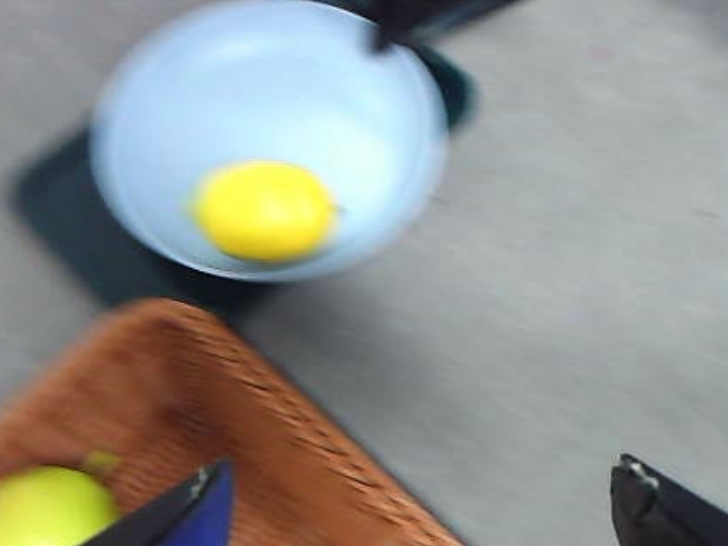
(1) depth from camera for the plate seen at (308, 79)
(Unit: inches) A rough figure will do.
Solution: 22 in
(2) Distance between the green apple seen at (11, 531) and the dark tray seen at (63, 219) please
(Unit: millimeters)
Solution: 222 mm
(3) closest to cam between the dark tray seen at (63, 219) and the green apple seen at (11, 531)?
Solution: the green apple
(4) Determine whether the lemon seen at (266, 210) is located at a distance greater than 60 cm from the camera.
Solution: nope
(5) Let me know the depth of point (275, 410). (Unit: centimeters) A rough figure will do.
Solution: 38 cm
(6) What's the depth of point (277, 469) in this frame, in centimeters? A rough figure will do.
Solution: 41 cm
